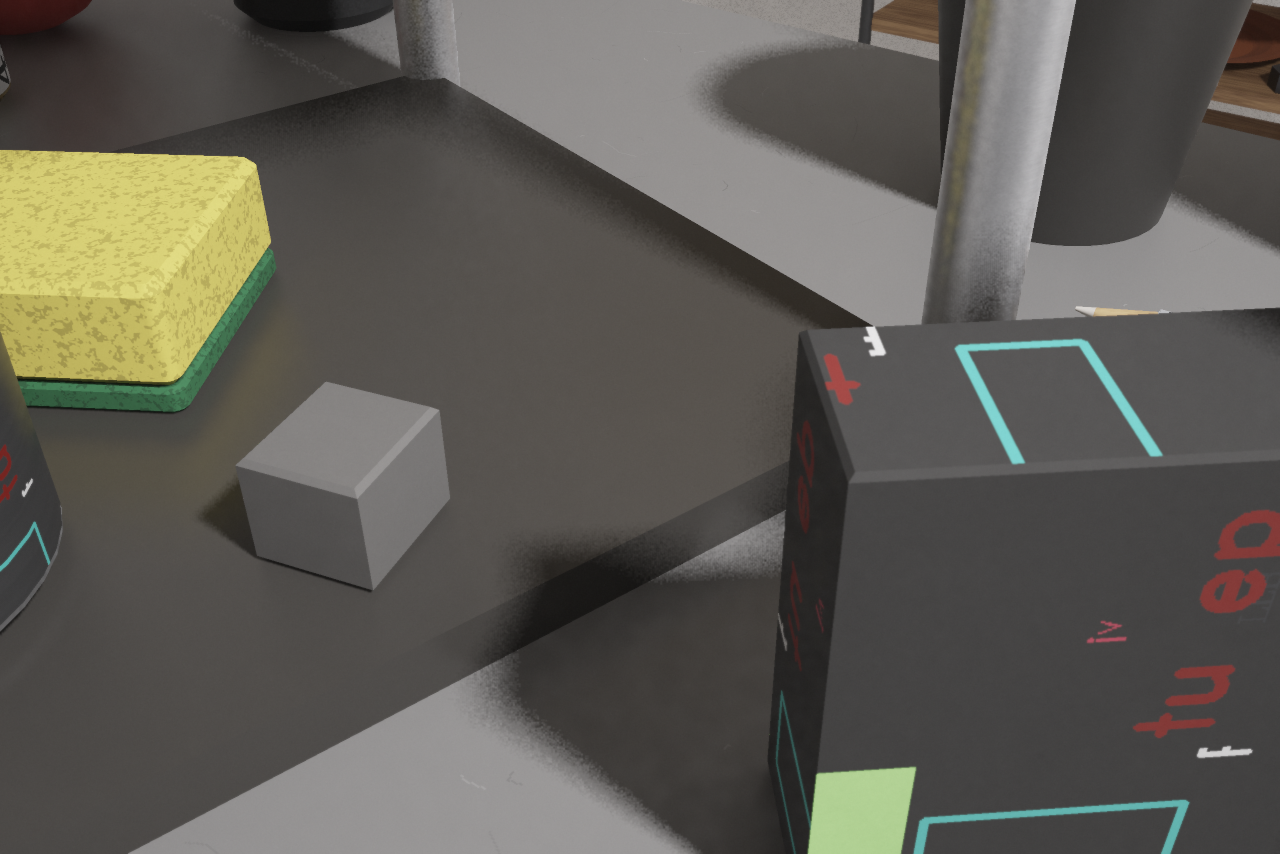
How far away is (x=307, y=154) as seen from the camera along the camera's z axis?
1.173 ft

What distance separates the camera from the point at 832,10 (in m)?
2.826

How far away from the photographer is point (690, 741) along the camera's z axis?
8.08 inches

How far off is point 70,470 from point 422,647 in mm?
85

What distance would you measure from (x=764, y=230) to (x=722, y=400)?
3.86 inches

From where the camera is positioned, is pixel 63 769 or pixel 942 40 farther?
pixel 942 40

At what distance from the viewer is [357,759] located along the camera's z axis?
0.203m

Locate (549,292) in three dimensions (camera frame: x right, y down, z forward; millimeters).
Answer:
(-21, -31, 296)

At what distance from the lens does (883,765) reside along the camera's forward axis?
159mm

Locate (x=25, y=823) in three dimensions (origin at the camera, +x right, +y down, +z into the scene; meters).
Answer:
(-0.085, 0.055, 0.179)

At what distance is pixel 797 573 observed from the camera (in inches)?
6.50

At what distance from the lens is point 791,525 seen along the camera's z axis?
168 mm

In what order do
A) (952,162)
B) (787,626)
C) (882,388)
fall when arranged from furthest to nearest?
1. (952,162)
2. (787,626)
3. (882,388)

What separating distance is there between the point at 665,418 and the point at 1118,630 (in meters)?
0.121

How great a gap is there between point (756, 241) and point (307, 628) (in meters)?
0.175

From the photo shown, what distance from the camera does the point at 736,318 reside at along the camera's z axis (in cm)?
28.6

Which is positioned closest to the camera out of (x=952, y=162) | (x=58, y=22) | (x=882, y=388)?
(x=882, y=388)

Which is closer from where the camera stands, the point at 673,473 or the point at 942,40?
the point at 673,473

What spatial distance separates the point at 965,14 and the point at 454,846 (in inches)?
6.27

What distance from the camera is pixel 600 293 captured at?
0.295 metres

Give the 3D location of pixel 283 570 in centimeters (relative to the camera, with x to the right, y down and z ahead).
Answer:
(-6.0, 2.4, 22.1)

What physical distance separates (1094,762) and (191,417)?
0.588 feet
